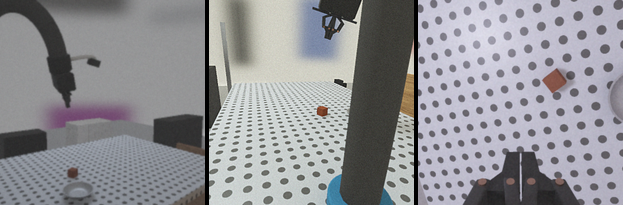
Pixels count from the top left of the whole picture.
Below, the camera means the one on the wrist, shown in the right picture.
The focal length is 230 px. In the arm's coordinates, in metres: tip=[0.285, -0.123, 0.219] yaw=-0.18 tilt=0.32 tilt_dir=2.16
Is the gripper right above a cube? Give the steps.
Cube: at (554, 80)
Spot straight below the gripper: (551, 91)
Gap right in the image ≈ 0.004 m
Gap up in the image ≈ 0.016 m
Image right, in the arm's axes = (cos(yaw), sin(yaw)) = (cos(-0.18), sin(-0.18)) = (0.984, -0.179)
Image up, in the arm's axes = (-sin(yaw), cos(yaw)) = (0.179, 0.984)
Move = gap right × image right + gap up × image up = 0.004 × (0.984, -0.179) + 0.016 × (0.179, 0.984) = (0.007, 0.015) m
Target = tip + move = (0.285, -0.123) + (0.007, 0.015) = (0.292, -0.108) m
Length of the move = √(0.007² + 0.015²) = 0.017 m
Lined up (within 0.02 m)? 0.017 < 0.02, so yes
